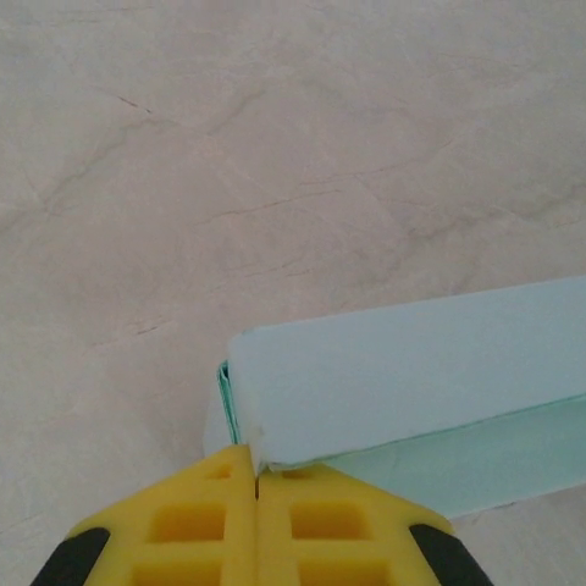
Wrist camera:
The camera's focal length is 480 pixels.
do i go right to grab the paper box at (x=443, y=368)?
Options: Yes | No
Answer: Yes
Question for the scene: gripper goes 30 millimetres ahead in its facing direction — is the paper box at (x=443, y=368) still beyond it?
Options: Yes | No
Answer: No
